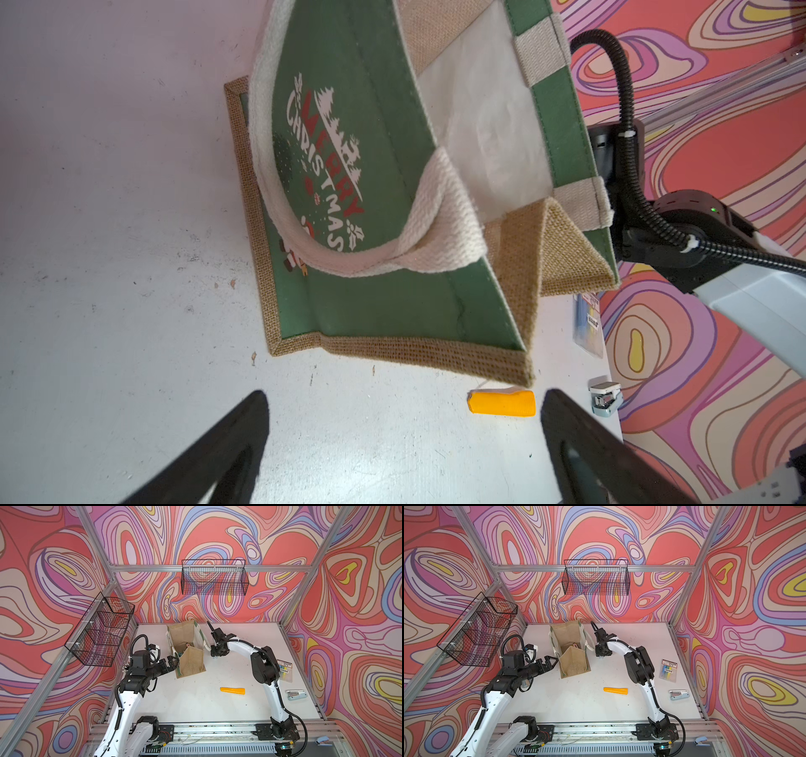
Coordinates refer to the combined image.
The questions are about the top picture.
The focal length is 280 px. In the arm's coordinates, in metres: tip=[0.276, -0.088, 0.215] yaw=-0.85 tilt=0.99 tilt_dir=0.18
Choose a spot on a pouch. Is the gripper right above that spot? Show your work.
Pouch: at (383, 305)
Spot straight below the gripper: (262, 372)
Gap right in the picture ~ 0.019 m
Gap up in the picture ~ 0.039 m
Picture right, in the arm's axes = (cos(yaw), sin(yaw)) = (cos(-0.85), sin(-0.85)) = (0.660, -0.751)
Picture up, in the arm's axes = (-sin(yaw), cos(yaw)) = (0.751, 0.660)
Move = gap right * picture right + gap up * picture up = 0.019 * (0.660, -0.751) + 0.039 * (0.751, 0.660) = (0.042, 0.011) m
Target = tip + move = (0.276, -0.088) + (0.042, 0.011) = (0.318, -0.077) m
Distance to move = sqrt(0.042**2 + 0.011**2) = 0.043 m
Lined up (within 0.02 m)? 0.043 >= 0.02, so no
